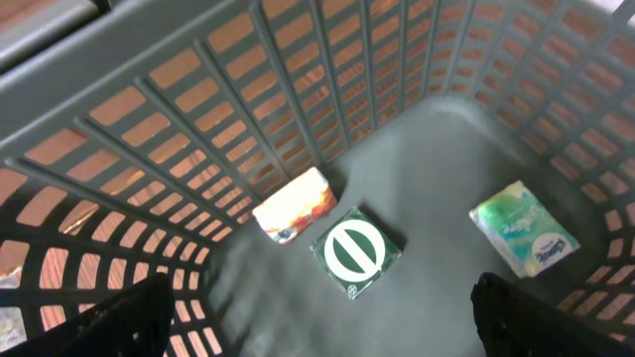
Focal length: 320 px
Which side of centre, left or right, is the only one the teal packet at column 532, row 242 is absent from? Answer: Left
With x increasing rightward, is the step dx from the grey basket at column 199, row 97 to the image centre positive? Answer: Yes
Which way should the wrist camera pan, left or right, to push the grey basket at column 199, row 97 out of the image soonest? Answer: Right
